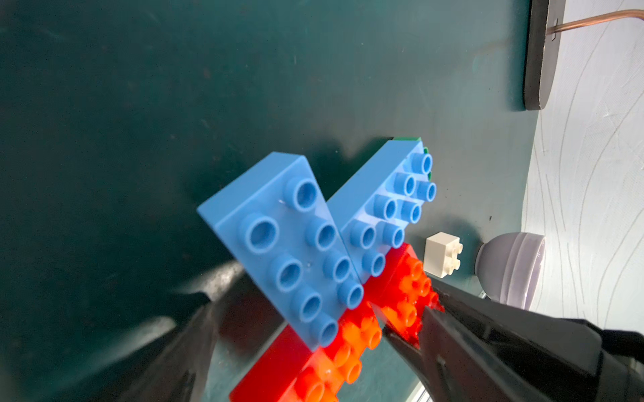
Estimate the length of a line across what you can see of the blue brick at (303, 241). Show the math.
True size: about 2.8 cm
Opposite edges: (254, 282), (332, 219)
Size in pixels = sqrt((332 - 254)^2 + (282 - 219)^2) = 100 px
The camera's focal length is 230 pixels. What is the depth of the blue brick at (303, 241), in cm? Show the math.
Depth = focal length * true size / size in pixels = 230 * 2.8 / 100 = 6.4 cm
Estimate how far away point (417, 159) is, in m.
0.114
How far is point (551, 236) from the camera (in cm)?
52.3
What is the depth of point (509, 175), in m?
0.393
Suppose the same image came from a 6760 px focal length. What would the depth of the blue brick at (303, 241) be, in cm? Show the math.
Depth = focal length * true size / size in pixels = 6760 * 2.8 / 100 = 189.3 cm
